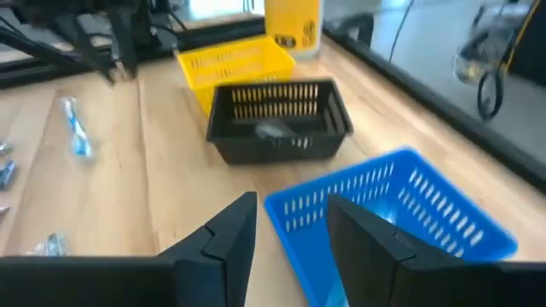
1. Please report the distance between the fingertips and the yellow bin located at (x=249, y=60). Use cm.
About 40.4 centimetres from the yellow bin located at (x=249, y=60).
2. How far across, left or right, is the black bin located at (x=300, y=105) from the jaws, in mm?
Roughly 31 millimetres to the right for the black bin located at (x=300, y=105).
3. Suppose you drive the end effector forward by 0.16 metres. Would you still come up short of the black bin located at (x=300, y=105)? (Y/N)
Y
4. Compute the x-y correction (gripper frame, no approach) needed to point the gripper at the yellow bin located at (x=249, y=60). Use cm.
In the gripper's frame, pointing the fingers straight at the yellow bin located at (x=249, y=60) calls for a shift of 4.7 centimetres to the left and 4.2 centimetres up.
